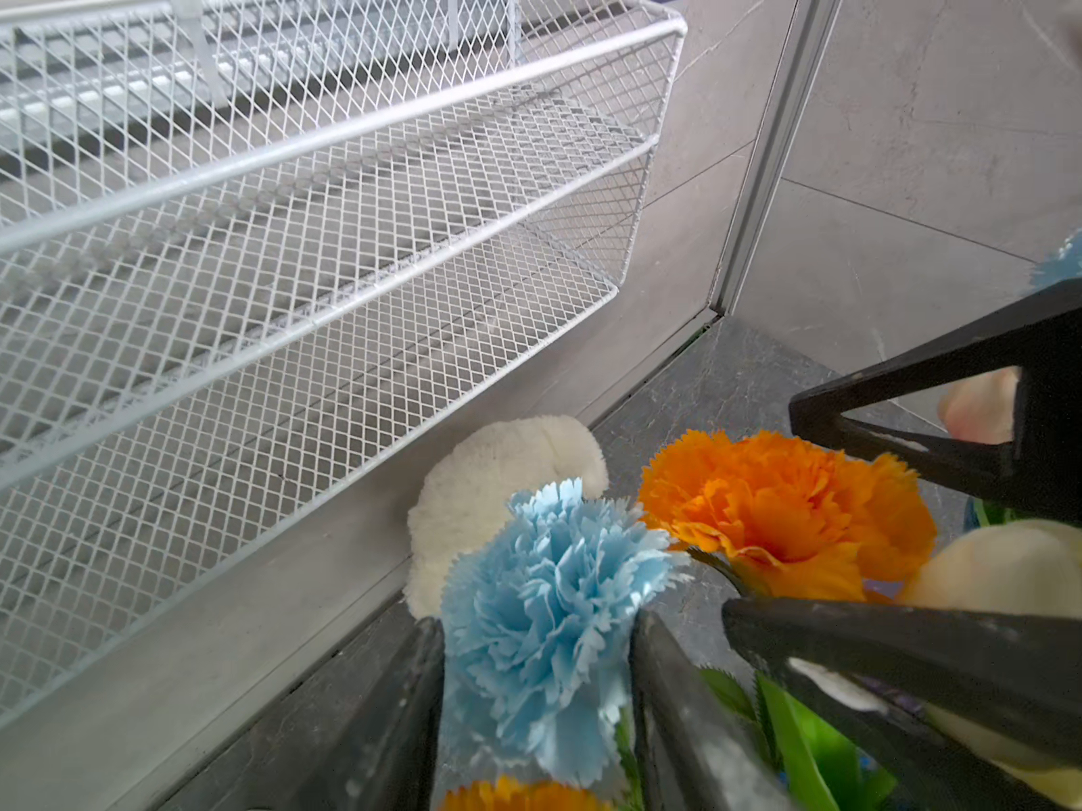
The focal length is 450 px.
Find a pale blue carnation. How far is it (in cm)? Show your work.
Position in the image: (544, 598)
Opposite edges: (444, 589), (627, 665)
Span in pixels = √((627 − 444)² + (665 − 589)²) = 198 px
Physical span ≈ 4.2 cm
Depth = focal length × physical span ÷ span in pixels = 450 × 4.2 ÷ 198 = 9.5 cm
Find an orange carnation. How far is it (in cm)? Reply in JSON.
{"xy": [818, 522], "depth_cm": 10.4}
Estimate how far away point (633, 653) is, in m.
0.09
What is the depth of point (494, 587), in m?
0.10
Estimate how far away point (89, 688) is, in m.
0.30
